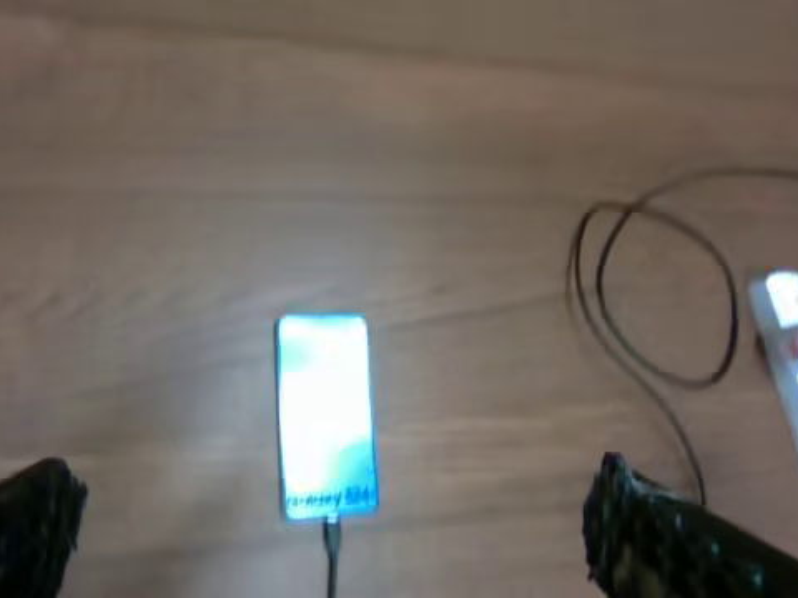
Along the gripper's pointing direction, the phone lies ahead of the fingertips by 27.7 centimetres.
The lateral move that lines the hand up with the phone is 1.2 centimetres left.
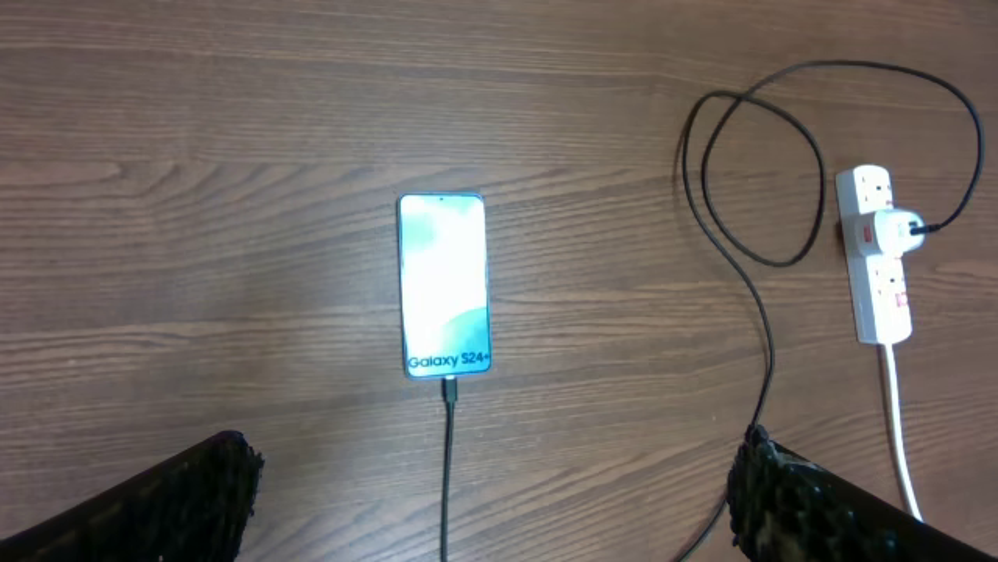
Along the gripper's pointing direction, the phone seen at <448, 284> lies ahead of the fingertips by 32.7 centimetres.
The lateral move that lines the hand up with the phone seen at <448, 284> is 4.5 centimetres left.
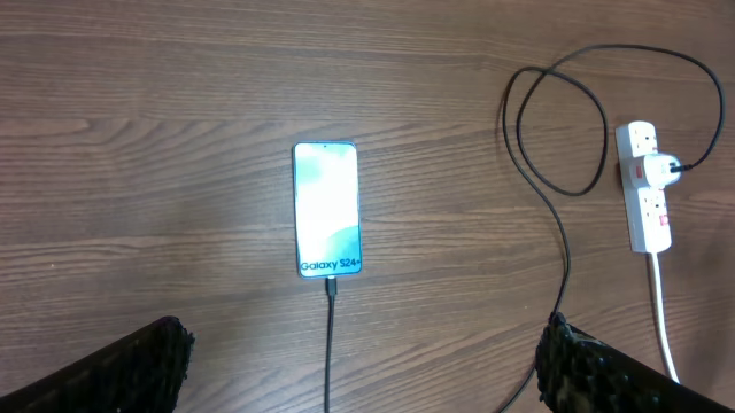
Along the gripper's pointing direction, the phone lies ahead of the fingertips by 32.7 centimetres.
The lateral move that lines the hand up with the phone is 4.8 centimetres left.
